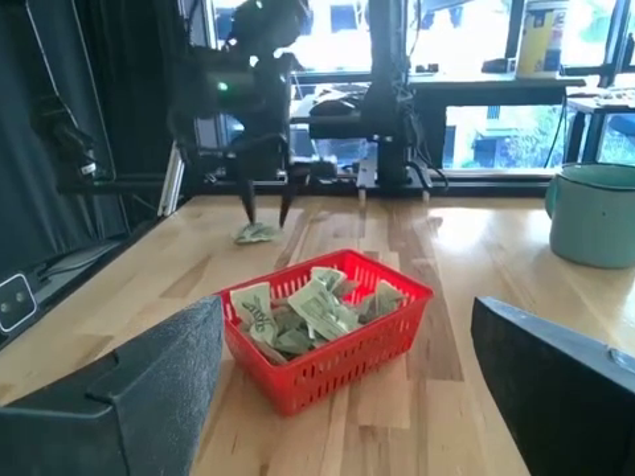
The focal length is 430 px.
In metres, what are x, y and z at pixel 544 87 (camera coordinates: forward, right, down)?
(1.115, 0.585, -0.388)

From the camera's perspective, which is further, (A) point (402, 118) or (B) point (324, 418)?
(A) point (402, 118)

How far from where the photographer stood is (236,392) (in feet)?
1.06

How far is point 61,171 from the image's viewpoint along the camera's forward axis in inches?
31.45

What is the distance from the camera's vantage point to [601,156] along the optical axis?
2945 mm

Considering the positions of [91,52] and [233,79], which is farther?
[91,52]

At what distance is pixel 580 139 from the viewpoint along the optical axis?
8.435ft

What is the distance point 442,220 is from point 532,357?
0.57 meters

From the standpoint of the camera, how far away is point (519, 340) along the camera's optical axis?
0.284ft

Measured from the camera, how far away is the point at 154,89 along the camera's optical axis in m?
2.25

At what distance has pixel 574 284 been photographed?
457 mm

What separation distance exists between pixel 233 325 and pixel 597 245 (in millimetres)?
405

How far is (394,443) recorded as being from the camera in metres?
0.28

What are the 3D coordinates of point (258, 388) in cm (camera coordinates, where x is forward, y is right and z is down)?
(32.6, -4.5, 11.4)

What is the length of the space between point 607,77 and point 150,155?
3223 mm

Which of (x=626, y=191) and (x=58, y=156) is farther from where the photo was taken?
(x=58, y=156)

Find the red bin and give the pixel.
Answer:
(281, 360)

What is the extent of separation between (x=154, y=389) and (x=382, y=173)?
69.9 cm
